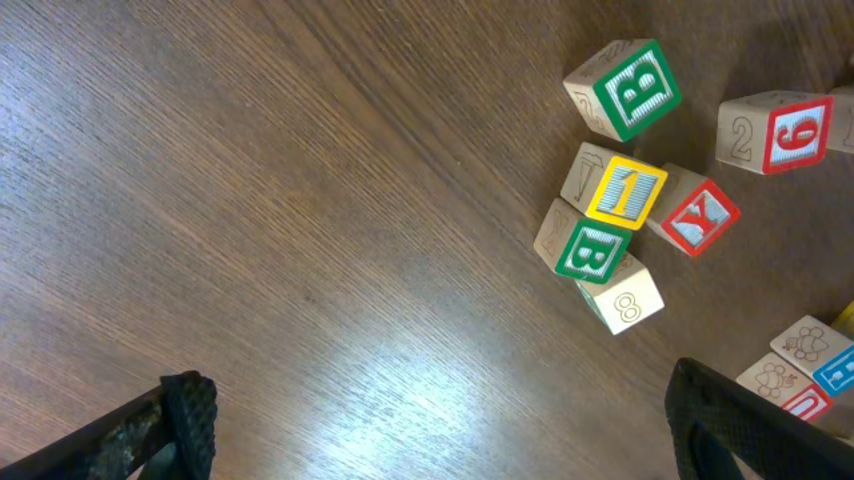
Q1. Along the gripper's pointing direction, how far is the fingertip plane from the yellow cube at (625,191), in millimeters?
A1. Approximately 114 millimeters.

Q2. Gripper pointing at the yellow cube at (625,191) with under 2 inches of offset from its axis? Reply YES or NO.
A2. NO.

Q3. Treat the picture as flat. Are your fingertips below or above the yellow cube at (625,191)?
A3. Below.

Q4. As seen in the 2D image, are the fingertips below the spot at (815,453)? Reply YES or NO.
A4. NO.

